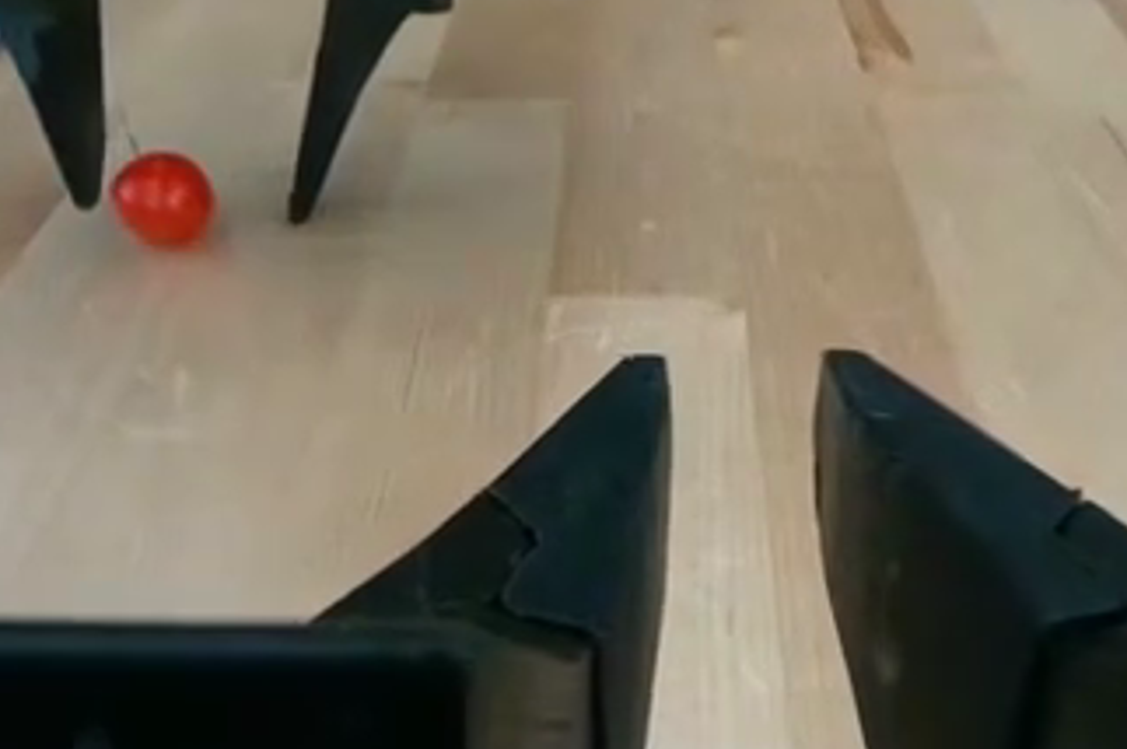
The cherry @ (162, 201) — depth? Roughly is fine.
Along the camera's viewing axis, the cherry @ (162, 201) is 0.29 meters out.
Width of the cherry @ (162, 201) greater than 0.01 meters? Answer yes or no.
Yes
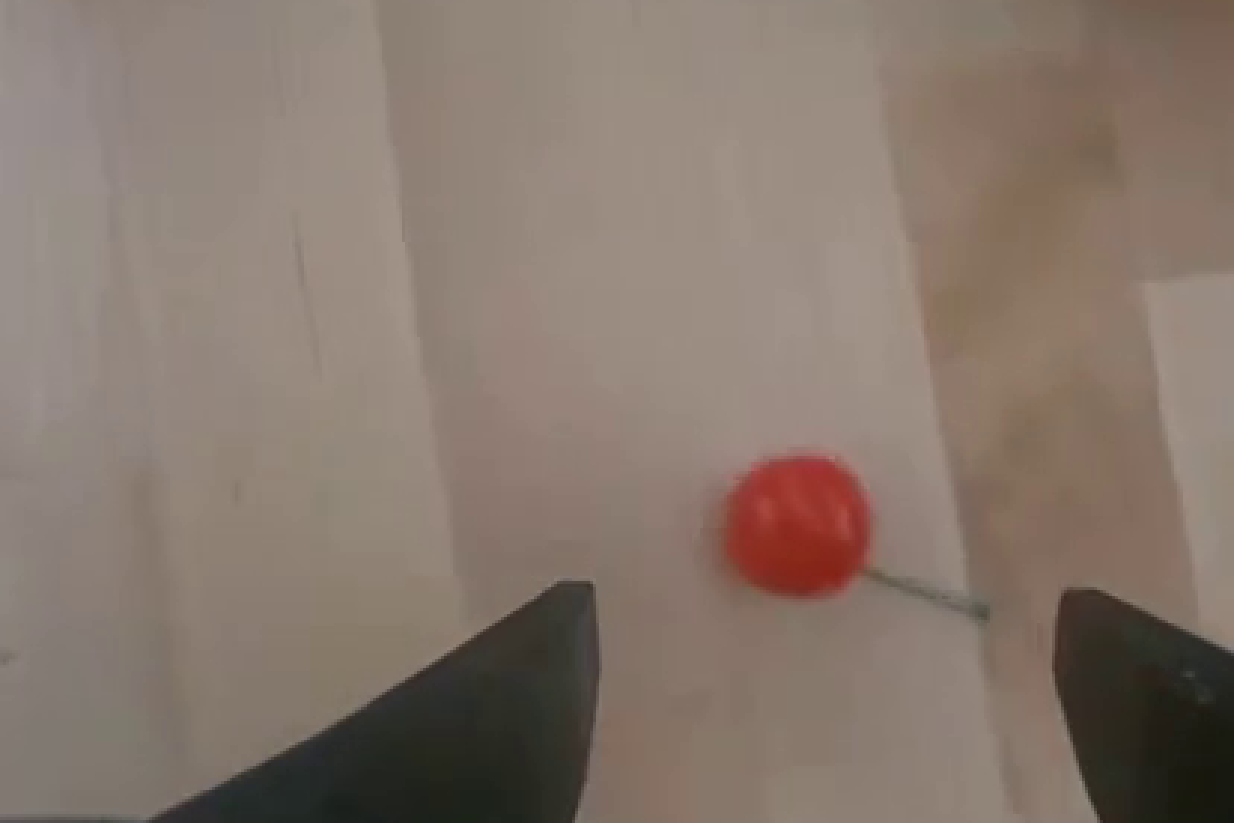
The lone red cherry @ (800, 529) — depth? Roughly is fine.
Along the camera's viewing axis, the lone red cherry @ (800, 529) is 0.17 meters out.
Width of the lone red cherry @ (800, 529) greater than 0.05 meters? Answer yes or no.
No
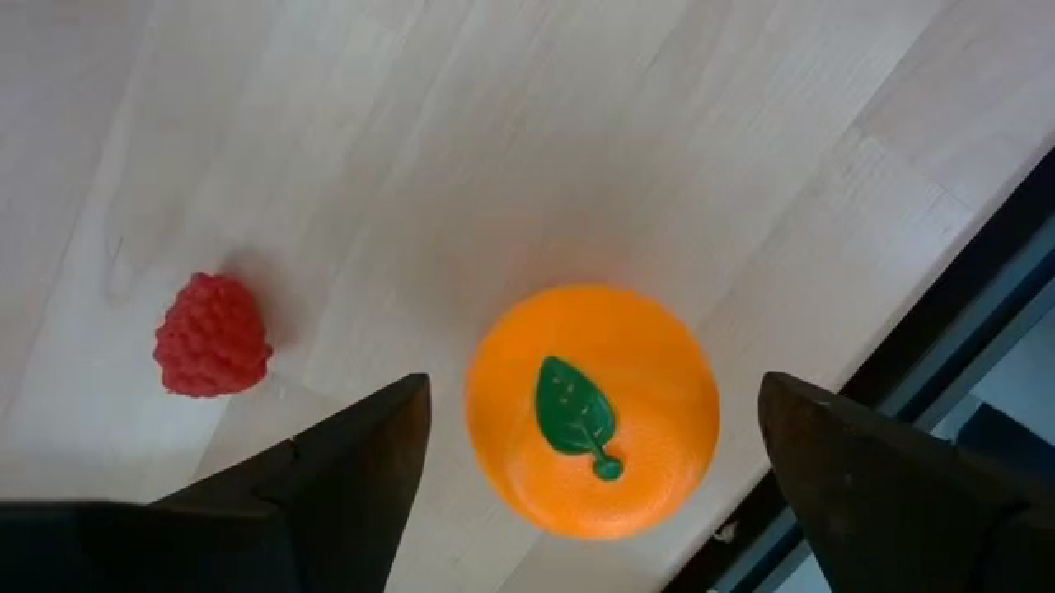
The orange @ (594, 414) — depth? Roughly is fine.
Along the camera's viewing axis, the orange @ (594, 414) is 0.08 meters out.
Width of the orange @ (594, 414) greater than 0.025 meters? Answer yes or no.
Yes
